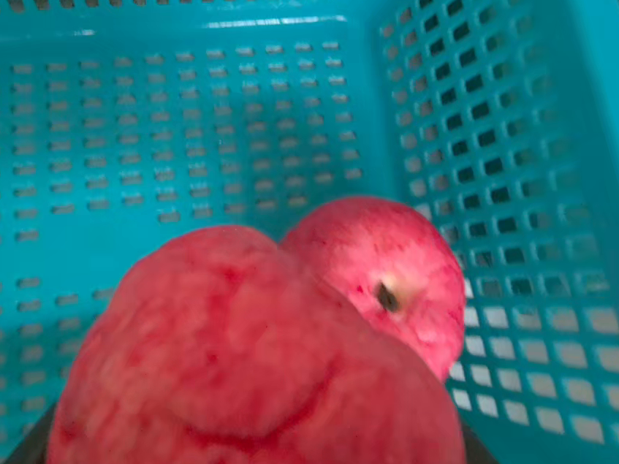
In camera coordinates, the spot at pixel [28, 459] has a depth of 79 millimetres.
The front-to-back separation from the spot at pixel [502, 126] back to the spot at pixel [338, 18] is 55 millimetres.
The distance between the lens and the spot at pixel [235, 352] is 69 millimetres.
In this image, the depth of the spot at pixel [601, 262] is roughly 166 millimetres.
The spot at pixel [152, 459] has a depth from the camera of 65 millimetres.
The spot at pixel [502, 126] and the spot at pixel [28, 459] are 173 millimetres apart.
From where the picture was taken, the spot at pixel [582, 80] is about 159 millimetres away.
